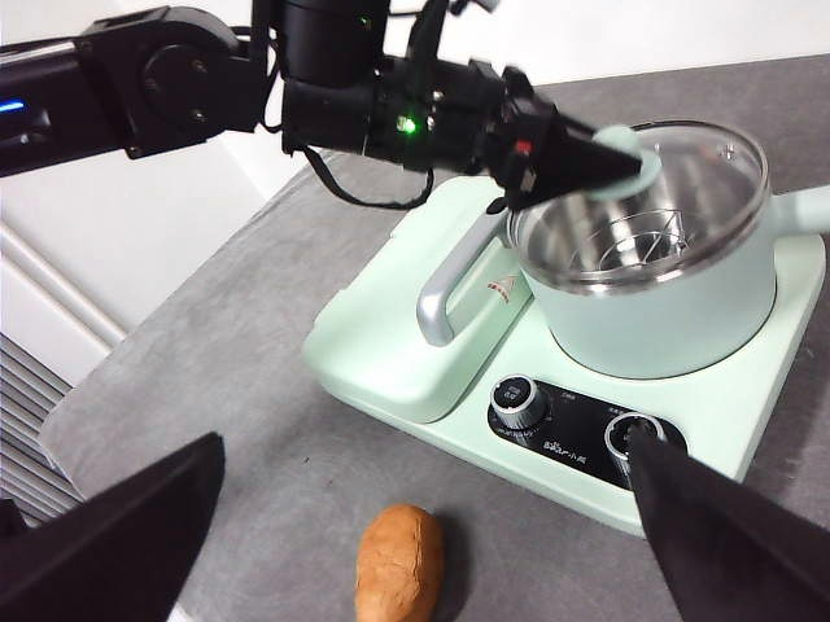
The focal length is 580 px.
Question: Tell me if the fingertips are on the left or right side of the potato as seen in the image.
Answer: right

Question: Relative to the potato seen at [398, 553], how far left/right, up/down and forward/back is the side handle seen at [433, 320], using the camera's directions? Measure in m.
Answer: 0.024 right, 0.153 up, 0.044 forward

